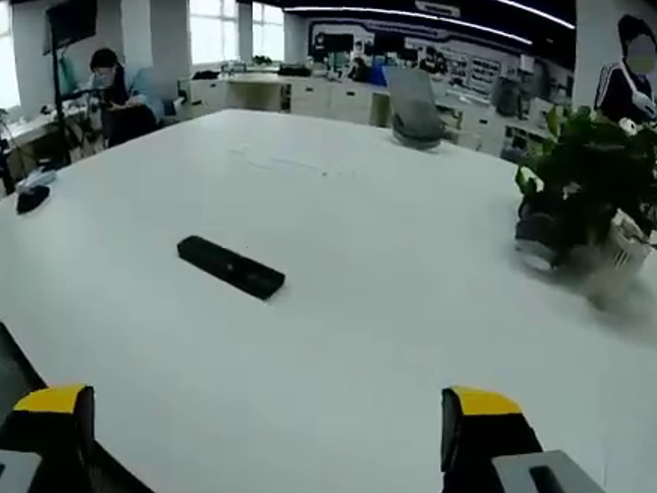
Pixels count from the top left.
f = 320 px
pixel (125,388) distance from viewpoint (centimeters) = 22.0
farthest of pixel (256,190) and pixel (107,325) = pixel (256,190)
pixel (454,468) camera range (centimeters) = 7.7
